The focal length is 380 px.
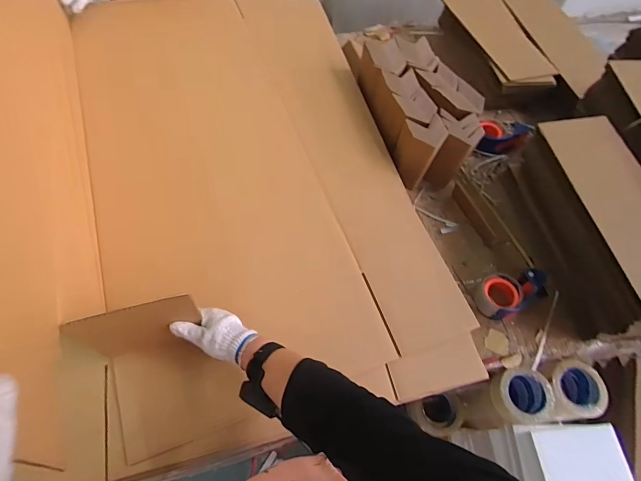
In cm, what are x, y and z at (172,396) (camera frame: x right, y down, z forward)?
(-24.7, 25.9, 63.6)

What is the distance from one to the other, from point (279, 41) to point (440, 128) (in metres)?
0.57

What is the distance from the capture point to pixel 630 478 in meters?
0.74

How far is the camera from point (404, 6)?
190.3 cm

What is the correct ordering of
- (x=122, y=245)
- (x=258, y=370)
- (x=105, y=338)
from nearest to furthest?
1. (x=258, y=370)
2. (x=105, y=338)
3. (x=122, y=245)

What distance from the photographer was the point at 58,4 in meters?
1.04

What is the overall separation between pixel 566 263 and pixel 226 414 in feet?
2.71

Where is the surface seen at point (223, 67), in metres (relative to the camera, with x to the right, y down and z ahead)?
(-0.282, -0.501, 1.104)

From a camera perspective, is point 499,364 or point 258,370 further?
point 499,364

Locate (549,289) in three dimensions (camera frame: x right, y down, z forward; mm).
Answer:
(560, 121, 934)

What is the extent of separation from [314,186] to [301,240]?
12.6 cm

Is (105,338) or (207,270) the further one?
(207,270)

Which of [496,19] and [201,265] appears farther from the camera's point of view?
[496,19]

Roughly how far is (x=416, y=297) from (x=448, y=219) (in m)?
0.36

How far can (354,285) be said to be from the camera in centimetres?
80.0

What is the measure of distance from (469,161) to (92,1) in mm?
1211

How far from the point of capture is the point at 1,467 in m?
0.24

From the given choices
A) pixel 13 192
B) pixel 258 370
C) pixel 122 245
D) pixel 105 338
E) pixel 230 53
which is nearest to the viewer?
pixel 258 370

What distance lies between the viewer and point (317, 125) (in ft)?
3.16

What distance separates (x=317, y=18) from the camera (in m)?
1.22

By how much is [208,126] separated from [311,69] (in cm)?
40.1

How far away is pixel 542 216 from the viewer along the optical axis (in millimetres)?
996

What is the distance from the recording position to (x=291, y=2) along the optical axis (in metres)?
1.26
